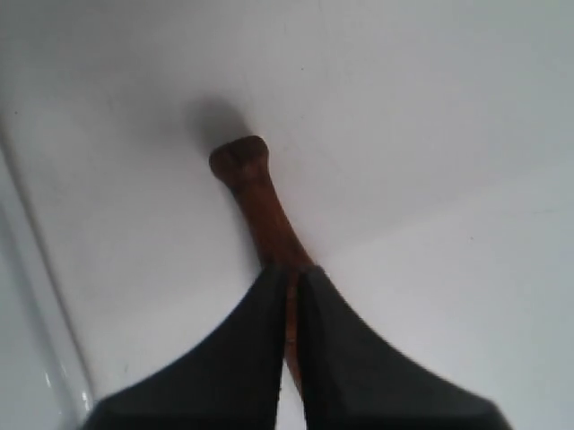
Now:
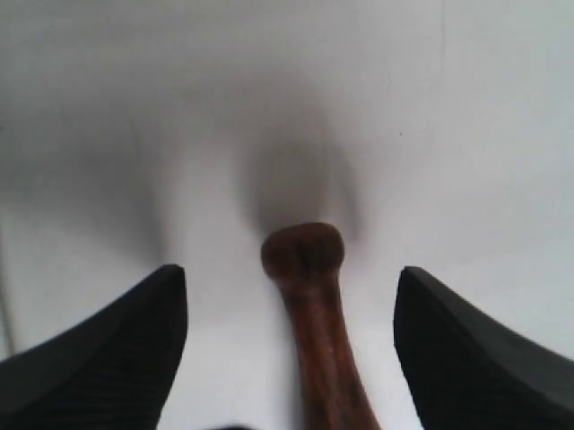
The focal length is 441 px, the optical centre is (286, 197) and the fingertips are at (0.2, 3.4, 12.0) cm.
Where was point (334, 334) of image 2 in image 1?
[270, 203]
